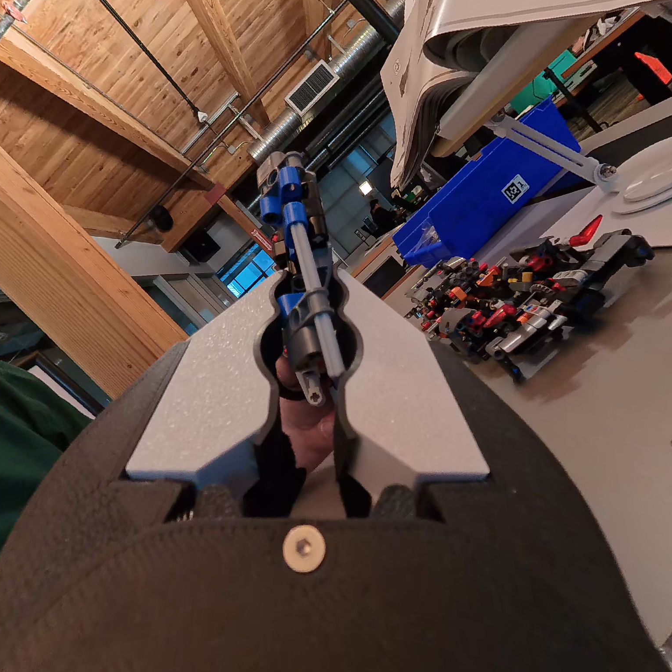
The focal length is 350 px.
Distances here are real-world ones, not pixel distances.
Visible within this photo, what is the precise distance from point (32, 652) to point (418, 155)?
1.580 feet

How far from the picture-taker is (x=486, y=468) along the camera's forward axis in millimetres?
69

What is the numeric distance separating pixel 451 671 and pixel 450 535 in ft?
0.048

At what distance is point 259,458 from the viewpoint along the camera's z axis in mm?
72

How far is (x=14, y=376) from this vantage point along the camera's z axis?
1.101ft

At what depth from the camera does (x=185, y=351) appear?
8.7 centimetres

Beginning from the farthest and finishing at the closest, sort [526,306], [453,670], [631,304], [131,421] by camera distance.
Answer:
[526,306]
[631,304]
[131,421]
[453,670]

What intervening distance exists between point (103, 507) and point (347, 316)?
0.071 metres

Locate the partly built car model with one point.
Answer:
(525, 303)

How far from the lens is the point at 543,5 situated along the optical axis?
0.188 metres

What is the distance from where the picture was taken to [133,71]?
9.396 feet

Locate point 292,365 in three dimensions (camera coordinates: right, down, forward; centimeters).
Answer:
(-1.4, 0.8, 10.9)

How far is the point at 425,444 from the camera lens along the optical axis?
72 mm

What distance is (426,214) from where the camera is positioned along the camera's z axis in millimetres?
762

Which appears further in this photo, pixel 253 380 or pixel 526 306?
pixel 526 306

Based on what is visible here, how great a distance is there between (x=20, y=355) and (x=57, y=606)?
11.620 ft

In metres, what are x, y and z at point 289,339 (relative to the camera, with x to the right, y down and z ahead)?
(-0.015, 0.001, 0.109)

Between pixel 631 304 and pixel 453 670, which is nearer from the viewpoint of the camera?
pixel 453 670
